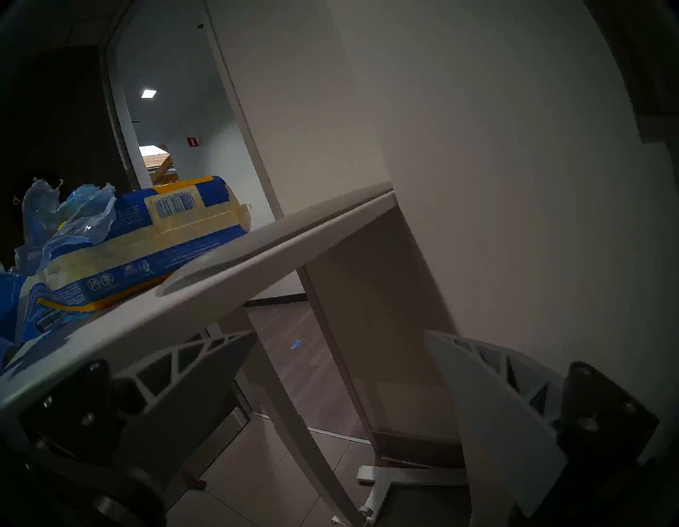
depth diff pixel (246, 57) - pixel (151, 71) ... -130.7 cm
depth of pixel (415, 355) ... 73.0 cm
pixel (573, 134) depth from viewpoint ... 20.7 cm
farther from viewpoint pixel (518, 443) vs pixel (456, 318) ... Pixel (456, 318)
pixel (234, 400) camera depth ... 148.1 cm
